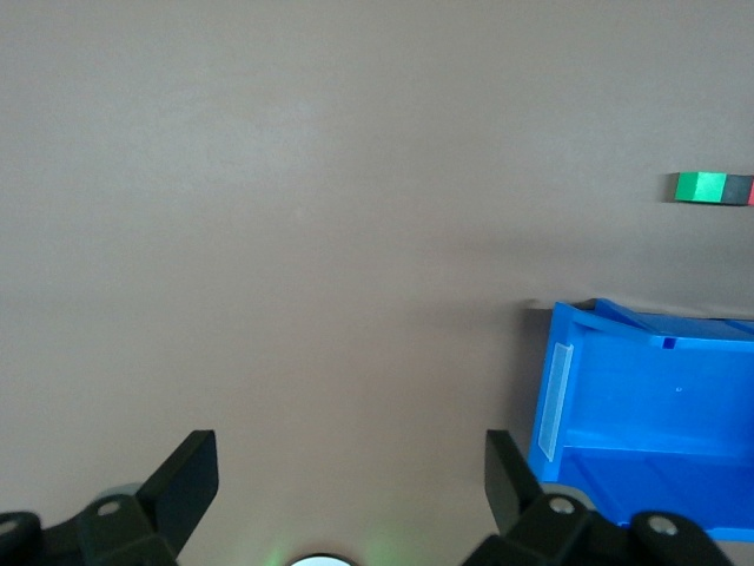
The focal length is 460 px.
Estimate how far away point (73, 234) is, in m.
0.60
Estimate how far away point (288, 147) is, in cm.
57.2
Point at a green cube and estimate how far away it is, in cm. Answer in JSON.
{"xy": [698, 188], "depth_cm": 55.3}
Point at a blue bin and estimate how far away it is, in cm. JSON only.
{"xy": [645, 421], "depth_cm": 65.8}
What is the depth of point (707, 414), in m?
0.66
